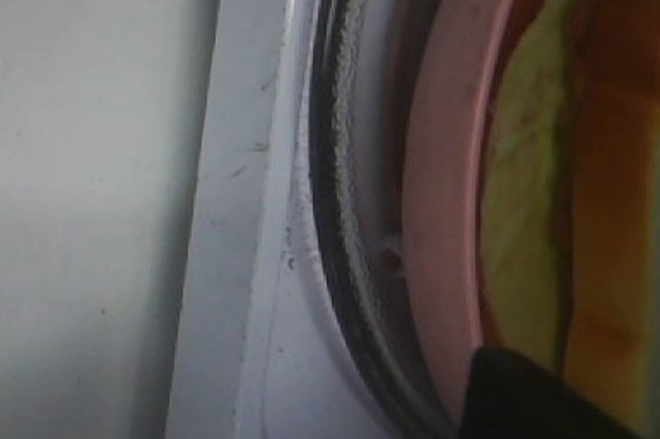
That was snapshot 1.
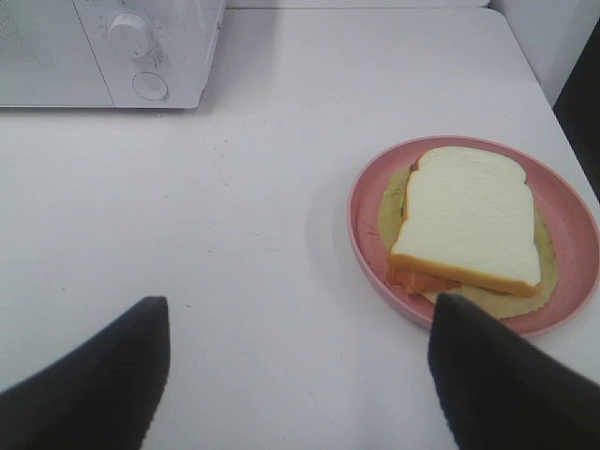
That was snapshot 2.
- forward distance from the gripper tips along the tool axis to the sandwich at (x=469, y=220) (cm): 24.1
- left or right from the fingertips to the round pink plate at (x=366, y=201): right
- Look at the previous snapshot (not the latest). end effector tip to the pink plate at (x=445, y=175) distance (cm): 9.2
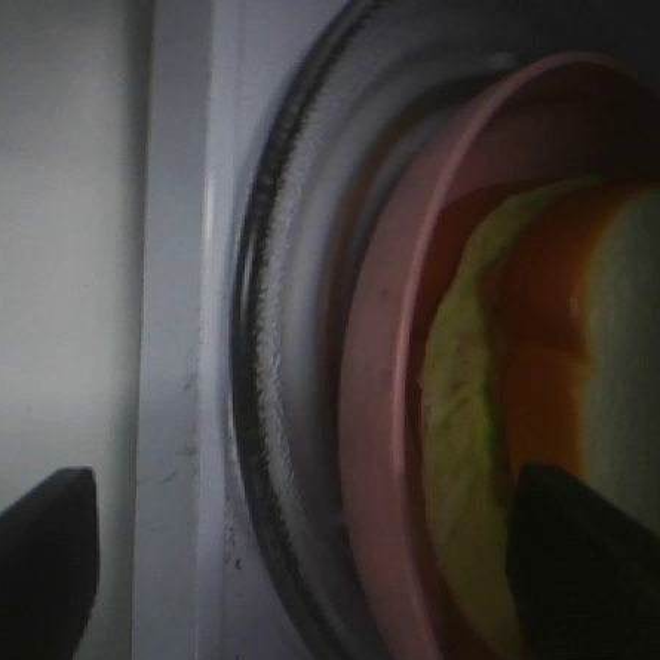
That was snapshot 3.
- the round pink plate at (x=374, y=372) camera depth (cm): 16.0
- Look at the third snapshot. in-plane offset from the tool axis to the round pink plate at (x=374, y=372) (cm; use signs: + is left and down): (-1.5, -0.7)
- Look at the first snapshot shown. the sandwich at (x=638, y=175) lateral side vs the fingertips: right
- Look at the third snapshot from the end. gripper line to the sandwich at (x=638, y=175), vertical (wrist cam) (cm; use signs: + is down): -0.3
